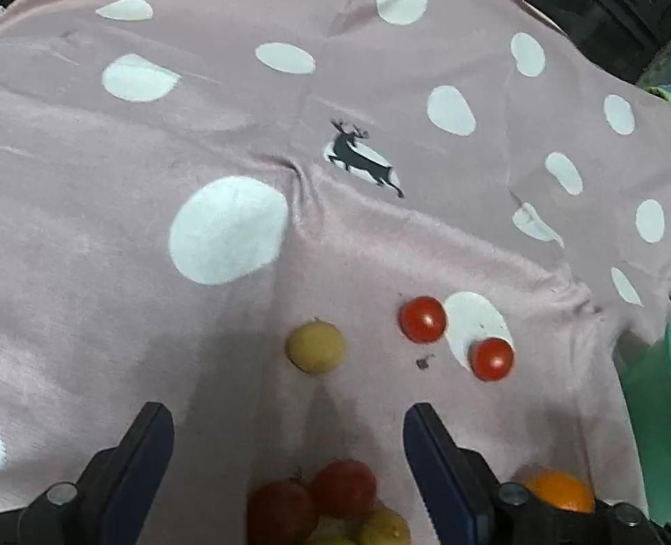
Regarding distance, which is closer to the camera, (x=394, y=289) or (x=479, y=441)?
(x=479, y=441)

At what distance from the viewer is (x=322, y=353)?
0.640 feet

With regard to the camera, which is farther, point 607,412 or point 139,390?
point 607,412

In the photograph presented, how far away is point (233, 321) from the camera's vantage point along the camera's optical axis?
0.580 feet

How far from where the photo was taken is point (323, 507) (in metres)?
0.15

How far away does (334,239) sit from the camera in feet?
0.88

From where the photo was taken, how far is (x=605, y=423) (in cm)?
25.1

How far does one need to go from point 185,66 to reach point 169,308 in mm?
259

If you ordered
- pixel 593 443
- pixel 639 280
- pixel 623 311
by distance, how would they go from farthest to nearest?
pixel 639 280
pixel 623 311
pixel 593 443

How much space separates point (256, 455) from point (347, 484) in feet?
0.14

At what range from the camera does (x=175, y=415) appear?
0.491 feet

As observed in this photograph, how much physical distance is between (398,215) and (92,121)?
8.47 inches

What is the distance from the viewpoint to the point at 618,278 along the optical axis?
0.46m

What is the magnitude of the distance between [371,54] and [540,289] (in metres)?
0.33

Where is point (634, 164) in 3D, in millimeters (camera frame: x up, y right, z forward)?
(182, 485, 539)

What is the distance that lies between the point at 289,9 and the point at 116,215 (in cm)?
37.4

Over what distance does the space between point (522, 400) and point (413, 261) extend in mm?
122

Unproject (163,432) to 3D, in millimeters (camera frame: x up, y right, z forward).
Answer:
(-42, -45, 99)

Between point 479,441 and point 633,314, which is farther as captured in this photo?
point 633,314

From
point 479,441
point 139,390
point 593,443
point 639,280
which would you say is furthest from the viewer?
point 639,280

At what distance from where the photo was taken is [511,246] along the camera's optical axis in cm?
32.4

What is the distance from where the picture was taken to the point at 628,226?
21.04 inches

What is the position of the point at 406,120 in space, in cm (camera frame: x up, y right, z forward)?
(16.2, 7.7, 42.5)
